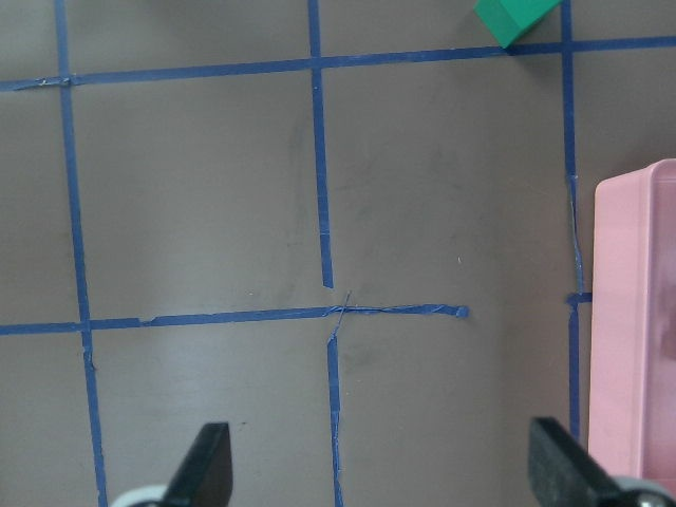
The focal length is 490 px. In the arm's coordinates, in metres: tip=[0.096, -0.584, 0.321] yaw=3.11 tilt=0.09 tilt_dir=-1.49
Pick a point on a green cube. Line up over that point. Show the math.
Green cube: at (508, 18)
Going straight down, the gripper lands at: (359, 308)
Gap right in the image ≈ 0.132 m
Gap up in the image ≈ 0.252 m
Image right, in the arm's axes = (cos(yaw), sin(yaw)) = (cos(3.11), sin(3.11)) = (-1.000, 0.032)
Image up, in the arm's axes = (-sin(yaw), cos(yaw)) = (-0.032, -1.000)
Move = gap right × image right + gap up × image up = 0.132 × (-1.000, 0.032) + 0.252 × (-0.032, -1.000) = (-0.140, -0.248) m
New position = tip + move = (0.096, -0.584) + (-0.140, -0.248) = (-0.044, -0.832) m
Length of the move = √((-0.140)² + (-0.248)²) = 0.285 m
Lined up to begin with (within 0.02 m)? 0.285 ≥ 0.02, so no
